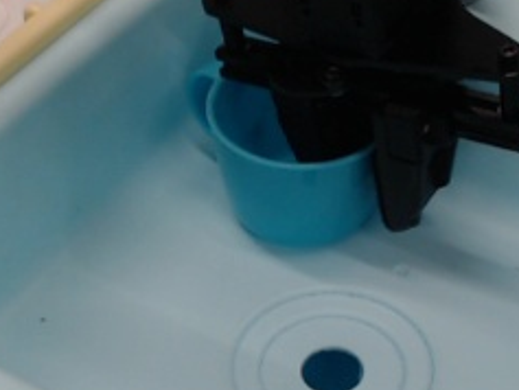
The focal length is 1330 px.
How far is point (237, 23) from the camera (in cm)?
39.6
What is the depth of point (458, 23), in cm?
36.4
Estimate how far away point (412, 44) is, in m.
0.360
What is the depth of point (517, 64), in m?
0.348
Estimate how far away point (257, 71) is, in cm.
40.0
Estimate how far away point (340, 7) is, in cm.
35.2
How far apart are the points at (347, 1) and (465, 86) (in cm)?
4.6
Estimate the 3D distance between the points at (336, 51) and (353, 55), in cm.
0.6
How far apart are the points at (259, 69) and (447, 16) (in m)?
0.063
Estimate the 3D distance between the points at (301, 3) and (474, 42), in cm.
4.8
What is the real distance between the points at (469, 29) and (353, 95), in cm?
4.2
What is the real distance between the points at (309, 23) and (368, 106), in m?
0.034
